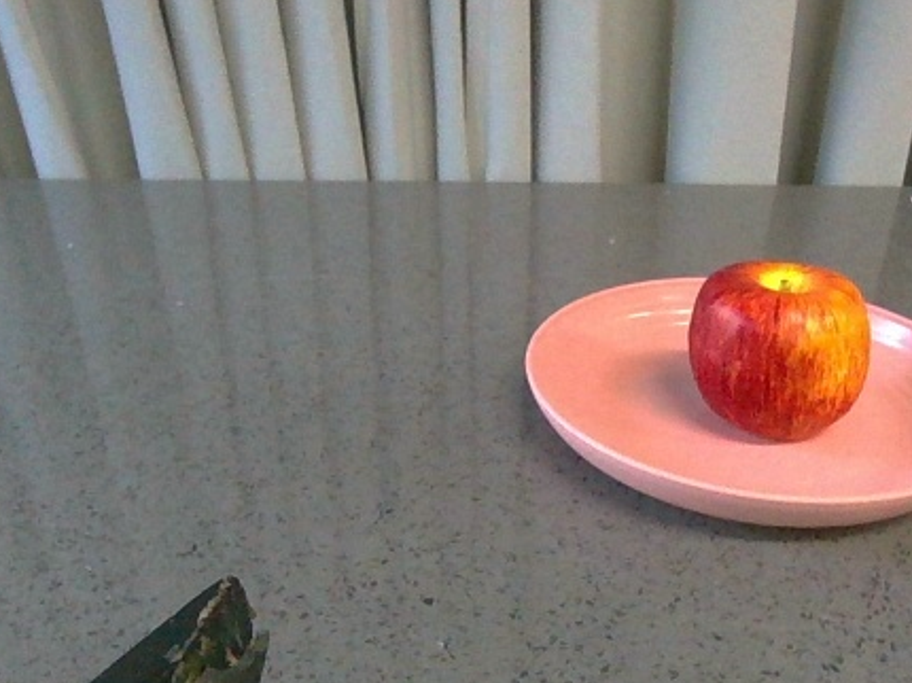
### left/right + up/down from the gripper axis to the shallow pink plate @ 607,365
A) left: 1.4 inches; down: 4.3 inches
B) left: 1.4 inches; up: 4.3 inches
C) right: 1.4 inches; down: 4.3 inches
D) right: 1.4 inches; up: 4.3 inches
C) right: 1.4 inches; down: 4.3 inches

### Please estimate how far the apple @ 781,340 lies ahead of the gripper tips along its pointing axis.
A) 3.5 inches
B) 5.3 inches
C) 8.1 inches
C) 8.1 inches

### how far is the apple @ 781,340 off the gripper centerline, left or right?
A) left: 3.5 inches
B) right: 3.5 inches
B) right: 3.5 inches

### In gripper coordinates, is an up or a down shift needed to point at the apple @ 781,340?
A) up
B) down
B) down

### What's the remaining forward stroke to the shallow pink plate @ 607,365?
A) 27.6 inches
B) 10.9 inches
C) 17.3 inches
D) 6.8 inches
B) 10.9 inches

